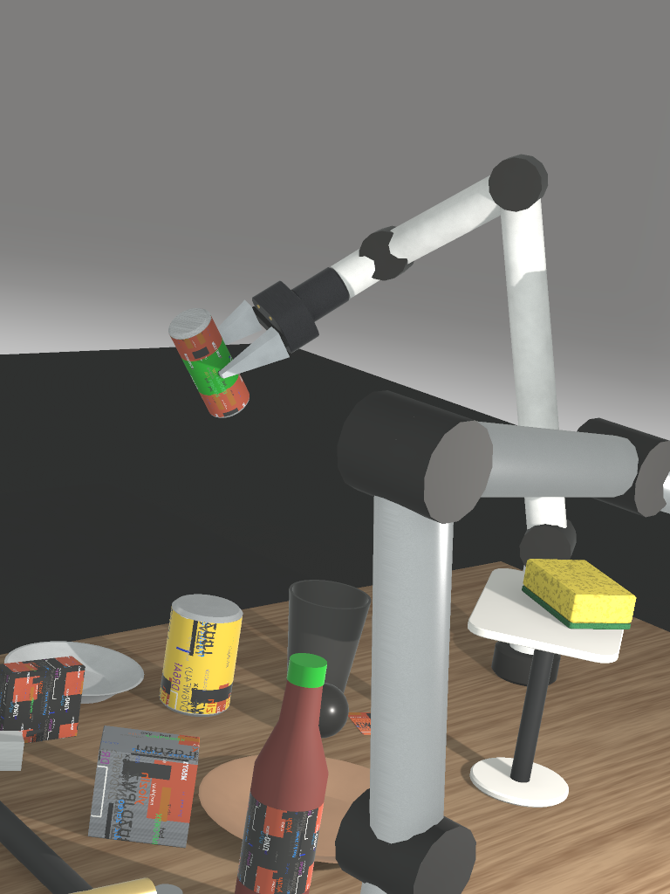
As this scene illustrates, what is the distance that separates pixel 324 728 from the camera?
183.9cm

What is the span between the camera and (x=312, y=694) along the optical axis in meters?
1.423

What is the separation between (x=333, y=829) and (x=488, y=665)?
1.735 feet

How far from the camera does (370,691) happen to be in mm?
2011

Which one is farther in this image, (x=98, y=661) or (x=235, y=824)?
(x=98, y=661)

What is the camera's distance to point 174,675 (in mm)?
1862

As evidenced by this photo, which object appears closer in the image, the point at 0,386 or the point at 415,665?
the point at 415,665

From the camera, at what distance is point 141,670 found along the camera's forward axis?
1.909 meters

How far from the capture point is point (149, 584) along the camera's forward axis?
4.714 meters

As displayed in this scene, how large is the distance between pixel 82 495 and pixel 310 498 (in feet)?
2.480

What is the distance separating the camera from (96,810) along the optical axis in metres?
1.575

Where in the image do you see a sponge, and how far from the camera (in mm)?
(578,594), 1725 mm

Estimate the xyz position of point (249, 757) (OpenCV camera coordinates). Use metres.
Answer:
(-0.082, 0.298, 1.739)

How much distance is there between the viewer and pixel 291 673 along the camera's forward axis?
1422mm

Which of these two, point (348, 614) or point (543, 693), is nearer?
point (543, 693)

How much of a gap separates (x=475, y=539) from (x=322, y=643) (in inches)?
144.05

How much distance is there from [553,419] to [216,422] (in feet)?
14.732

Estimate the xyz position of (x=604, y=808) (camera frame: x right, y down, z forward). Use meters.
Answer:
(0.268, 0.360, 1.803)
